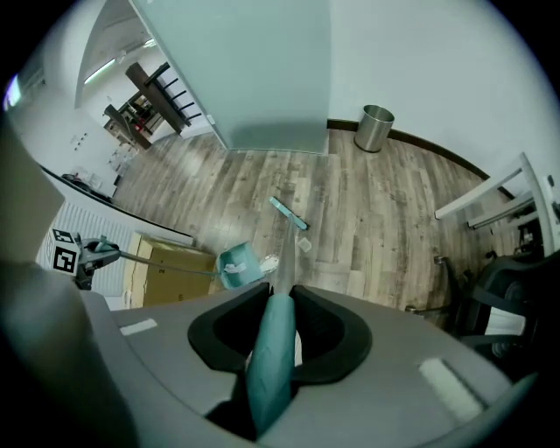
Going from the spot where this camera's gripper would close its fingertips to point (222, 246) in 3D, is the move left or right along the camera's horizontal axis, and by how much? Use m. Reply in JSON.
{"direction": "left", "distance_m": 0.393}

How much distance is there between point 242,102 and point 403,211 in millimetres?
1255

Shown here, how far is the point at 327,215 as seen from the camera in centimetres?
77.2

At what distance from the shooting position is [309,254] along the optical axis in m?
0.72

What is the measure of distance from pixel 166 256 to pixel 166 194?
108.6cm

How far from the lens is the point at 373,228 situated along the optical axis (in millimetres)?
697

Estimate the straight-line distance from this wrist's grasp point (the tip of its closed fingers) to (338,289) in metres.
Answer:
0.69

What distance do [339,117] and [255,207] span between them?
1.02 m

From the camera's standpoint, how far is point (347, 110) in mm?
802

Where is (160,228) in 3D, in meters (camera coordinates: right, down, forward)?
(-0.731, 0.048, 0.624)

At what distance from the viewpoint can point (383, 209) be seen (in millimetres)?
718

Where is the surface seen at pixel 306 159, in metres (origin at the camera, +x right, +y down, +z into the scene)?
(0.182, -0.460, 0.930)

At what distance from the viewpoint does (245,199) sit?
91.1 centimetres

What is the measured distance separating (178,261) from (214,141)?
1.32 metres

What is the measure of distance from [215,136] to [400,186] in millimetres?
1854

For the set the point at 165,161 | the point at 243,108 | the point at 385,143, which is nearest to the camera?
the point at 243,108

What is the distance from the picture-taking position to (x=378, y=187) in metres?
0.77

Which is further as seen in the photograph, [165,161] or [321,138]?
[165,161]

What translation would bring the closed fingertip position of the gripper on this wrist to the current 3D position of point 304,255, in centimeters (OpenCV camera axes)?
(12.9, 14.1, 62.0)

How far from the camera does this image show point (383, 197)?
2.431ft

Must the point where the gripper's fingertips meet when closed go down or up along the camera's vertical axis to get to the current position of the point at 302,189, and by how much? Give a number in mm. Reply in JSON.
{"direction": "up", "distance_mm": 262}

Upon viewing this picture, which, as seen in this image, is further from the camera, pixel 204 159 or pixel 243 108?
pixel 204 159

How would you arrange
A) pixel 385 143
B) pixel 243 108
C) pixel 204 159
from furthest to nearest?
pixel 204 159 → pixel 385 143 → pixel 243 108

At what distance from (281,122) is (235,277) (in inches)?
40.43

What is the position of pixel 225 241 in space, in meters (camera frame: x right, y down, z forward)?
(-0.383, 0.142, 0.837)

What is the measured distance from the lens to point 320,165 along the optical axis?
89.3 cm
